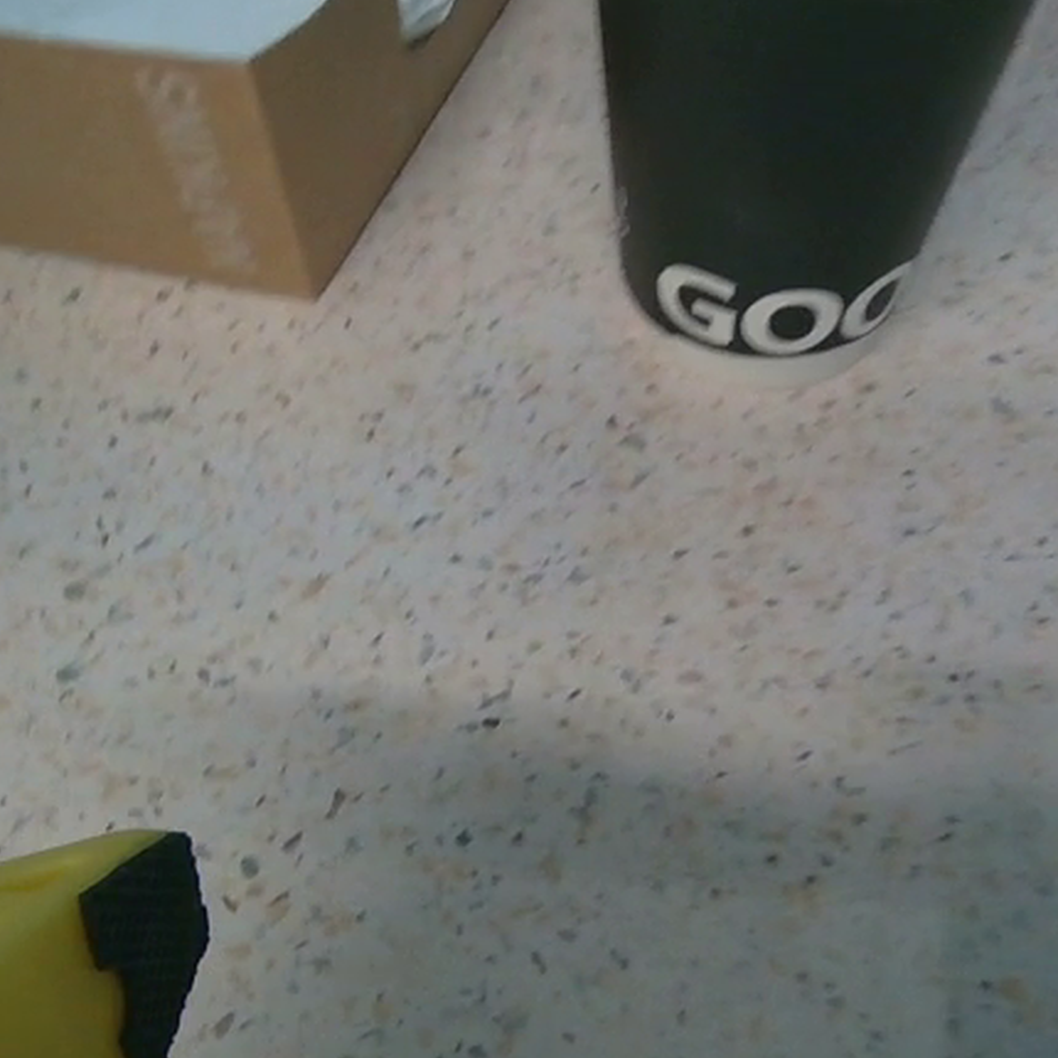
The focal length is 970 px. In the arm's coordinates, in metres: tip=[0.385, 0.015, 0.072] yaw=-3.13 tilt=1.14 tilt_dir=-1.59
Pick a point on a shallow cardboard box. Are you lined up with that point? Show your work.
Shallow cardboard box: pixel (237, 173)
Where the gripper would land, going straight down: (637, 1016)
Error right in the picture ≈ -0.087 m
Error up in the picture ≈ 0.151 m
Picture right, in the arm's axes = (cos(yaw), sin(yaw)) = (cos(-3.13), sin(-3.13)) = (-1.000, -0.012)
Picture up, in the arm's axes = (-sin(yaw), cos(yaw)) = (0.012, -1.000)
Move = error right · picture right + error up · picture up = -0.087 · (-1.000, -0.012) + 0.151 · (0.012, -1.000) = (0.089, -0.150) m
Goal = tip + move = (0.385, 0.015) + (0.089, -0.150) = (0.474, -0.135) m
Length of the move = √(0.089² + (-0.150)²) = 0.174 m
Lined up (within 0.02 m)? 0.174 ≥ 0.02, so no
